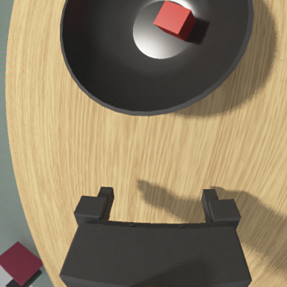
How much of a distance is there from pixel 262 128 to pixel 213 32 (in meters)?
0.087

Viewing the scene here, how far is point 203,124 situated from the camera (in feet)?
0.531

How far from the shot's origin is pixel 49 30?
0.639 ft

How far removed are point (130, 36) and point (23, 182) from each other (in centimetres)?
31.2

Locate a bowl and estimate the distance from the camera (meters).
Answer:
[149,56], 0.158 meters

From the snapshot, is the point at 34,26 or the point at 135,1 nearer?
the point at 135,1

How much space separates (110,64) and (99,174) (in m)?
0.127

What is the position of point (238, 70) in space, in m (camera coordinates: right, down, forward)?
(0.076, -0.059, 0.137)

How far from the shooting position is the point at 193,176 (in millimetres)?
180

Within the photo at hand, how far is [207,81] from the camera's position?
11.6cm

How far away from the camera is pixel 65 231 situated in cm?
30.4

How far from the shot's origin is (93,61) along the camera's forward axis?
15.1 centimetres

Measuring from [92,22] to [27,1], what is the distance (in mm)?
169

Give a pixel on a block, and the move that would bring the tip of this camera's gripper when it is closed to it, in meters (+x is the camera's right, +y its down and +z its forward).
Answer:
(176, 20), offset (0.008, -0.130, -0.058)

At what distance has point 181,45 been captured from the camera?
0.145 m

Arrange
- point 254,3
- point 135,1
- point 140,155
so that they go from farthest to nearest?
1. point 140,155
2. point 135,1
3. point 254,3

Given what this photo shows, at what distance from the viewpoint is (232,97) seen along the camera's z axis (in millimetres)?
145

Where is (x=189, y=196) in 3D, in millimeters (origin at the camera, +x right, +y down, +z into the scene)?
(46, 54, 188)

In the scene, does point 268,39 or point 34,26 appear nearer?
point 268,39
